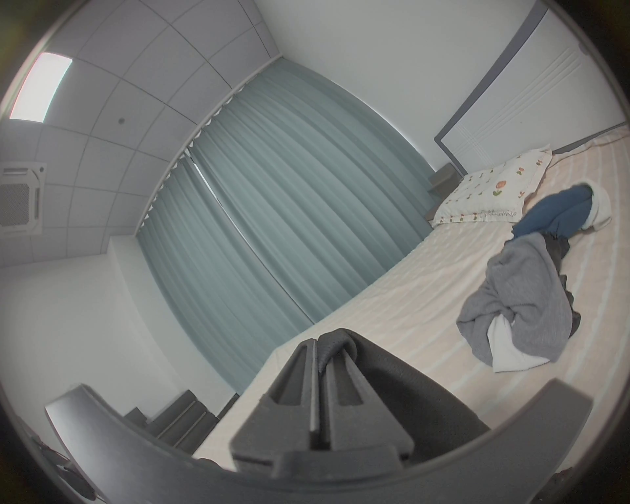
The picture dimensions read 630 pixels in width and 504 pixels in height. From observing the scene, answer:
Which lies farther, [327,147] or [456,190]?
[327,147]

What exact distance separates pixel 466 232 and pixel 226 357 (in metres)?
2.484

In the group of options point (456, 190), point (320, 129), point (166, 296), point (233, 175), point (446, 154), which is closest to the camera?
point (456, 190)

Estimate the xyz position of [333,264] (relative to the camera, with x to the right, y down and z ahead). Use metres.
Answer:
(0.160, 0.108, 1.409)

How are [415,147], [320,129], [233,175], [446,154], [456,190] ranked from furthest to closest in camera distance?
[233,175], [320,129], [415,147], [446,154], [456,190]

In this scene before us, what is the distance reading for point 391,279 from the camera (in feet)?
2.847

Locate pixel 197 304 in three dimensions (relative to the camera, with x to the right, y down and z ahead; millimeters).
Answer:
(-1403, 628, 1734)

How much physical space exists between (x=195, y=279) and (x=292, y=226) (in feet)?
4.323

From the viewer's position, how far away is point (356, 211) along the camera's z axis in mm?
1344

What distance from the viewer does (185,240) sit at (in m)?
1.690

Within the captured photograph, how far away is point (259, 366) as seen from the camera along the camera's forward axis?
1637mm

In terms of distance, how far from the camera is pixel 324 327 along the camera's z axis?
3.161ft

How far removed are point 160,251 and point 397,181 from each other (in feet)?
9.504

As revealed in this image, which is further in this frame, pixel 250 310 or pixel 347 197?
pixel 250 310

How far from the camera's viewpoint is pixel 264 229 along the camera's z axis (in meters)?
1.494

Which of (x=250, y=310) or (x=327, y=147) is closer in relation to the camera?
(x=327, y=147)

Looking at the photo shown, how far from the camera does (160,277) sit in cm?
185.0

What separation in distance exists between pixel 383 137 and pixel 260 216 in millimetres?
1312

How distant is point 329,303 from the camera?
144.0 cm

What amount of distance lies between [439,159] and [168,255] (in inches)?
120.35

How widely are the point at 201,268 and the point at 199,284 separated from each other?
191 mm

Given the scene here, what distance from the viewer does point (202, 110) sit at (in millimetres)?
1388

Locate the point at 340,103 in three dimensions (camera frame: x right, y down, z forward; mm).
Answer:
(249, -1402, 1282)
